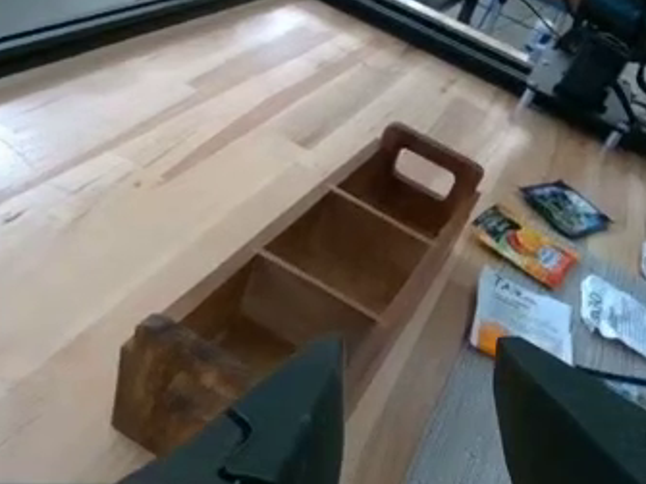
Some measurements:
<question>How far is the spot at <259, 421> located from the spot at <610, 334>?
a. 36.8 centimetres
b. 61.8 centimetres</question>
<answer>a.</answer>
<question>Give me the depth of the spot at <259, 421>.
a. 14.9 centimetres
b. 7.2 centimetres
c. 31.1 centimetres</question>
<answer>b.</answer>
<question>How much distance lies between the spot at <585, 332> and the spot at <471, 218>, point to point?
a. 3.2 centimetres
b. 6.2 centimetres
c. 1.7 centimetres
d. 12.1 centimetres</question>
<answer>d.</answer>
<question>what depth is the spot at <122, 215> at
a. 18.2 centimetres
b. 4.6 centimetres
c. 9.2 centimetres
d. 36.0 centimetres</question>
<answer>d.</answer>
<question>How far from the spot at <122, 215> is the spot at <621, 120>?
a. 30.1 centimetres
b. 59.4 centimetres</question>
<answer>b.</answer>
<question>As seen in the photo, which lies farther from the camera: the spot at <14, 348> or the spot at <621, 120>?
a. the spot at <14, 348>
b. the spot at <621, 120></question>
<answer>b.</answer>
